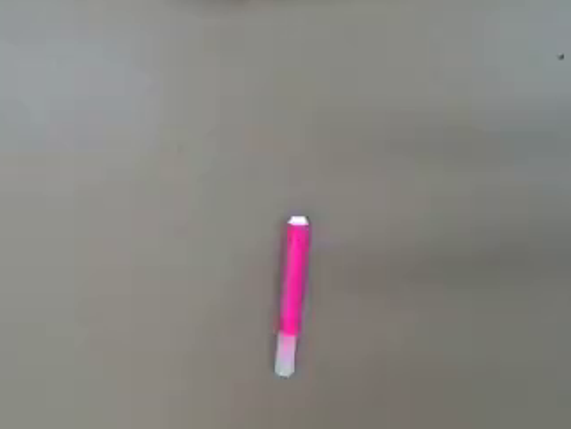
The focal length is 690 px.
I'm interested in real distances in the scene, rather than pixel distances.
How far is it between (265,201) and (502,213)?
188 mm

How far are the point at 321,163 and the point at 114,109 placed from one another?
168 millimetres

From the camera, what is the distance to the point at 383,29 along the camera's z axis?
1.757 ft

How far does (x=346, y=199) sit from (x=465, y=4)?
17.0 cm

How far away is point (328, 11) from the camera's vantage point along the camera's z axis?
0.531 m

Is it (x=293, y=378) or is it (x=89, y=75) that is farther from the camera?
(x=293, y=378)

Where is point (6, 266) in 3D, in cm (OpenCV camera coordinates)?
(-23.0, 4.3, 54.7)

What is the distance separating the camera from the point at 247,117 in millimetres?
539

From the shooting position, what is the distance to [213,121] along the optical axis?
0.538m

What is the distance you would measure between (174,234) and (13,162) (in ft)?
0.464

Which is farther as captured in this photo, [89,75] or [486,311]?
[486,311]

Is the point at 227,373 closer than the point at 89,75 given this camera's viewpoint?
No

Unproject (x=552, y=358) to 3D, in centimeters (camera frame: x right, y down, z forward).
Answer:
(21.9, 12.0, 58.5)

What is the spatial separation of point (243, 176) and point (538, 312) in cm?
26.5

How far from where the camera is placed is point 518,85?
548mm

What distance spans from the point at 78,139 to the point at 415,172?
0.266 meters

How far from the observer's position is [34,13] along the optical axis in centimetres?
51.8

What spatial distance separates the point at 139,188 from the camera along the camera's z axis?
1.782ft

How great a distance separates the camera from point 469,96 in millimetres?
547

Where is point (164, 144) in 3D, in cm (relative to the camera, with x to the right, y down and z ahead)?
(-9.6, -5.5, 53.9)

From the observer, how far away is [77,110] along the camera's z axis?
1.743ft
